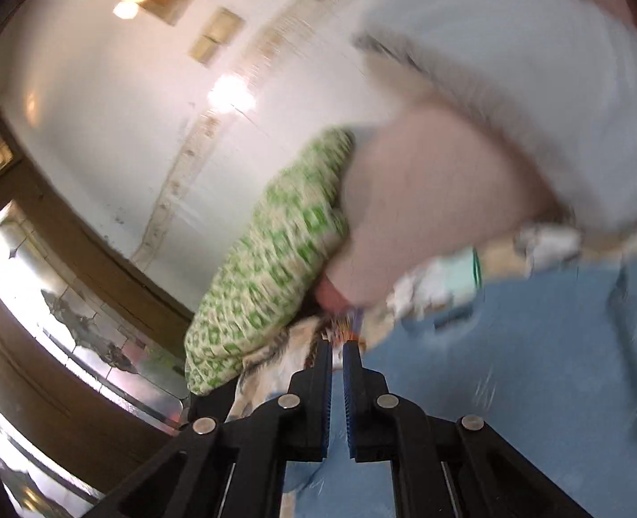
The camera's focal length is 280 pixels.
From the viewpoint of this photo, the point at x=181, y=395 is 1.030 m away.
Of the two, the point at x=136, y=231 and the point at x=296, y=333, the one nearest the camera is the point at x=296, y=333.
The point at x=539, y=181 is at a depth of 0.285 m.
Of the point at x=333, y=340 and the point at x=471, y=100, the one sitting further away is the point at x=333, y=340.
